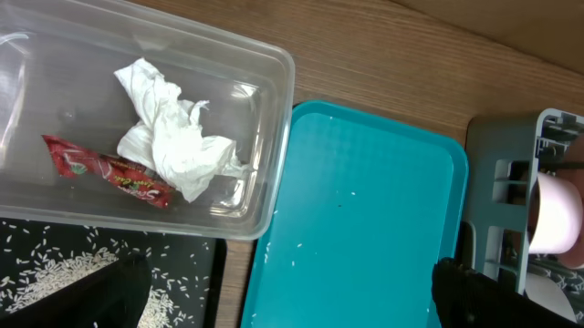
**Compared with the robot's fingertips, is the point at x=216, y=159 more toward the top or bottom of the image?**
top

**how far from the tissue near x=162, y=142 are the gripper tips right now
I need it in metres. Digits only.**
0.25

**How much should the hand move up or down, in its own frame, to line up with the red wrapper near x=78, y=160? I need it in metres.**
down: 0.06

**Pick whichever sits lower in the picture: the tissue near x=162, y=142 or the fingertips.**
the fingertips

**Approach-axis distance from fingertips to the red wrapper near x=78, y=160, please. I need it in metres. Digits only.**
0.20

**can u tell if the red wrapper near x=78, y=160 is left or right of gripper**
left

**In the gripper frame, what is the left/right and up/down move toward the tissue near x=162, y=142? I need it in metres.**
left: 0.13, down: 0.04

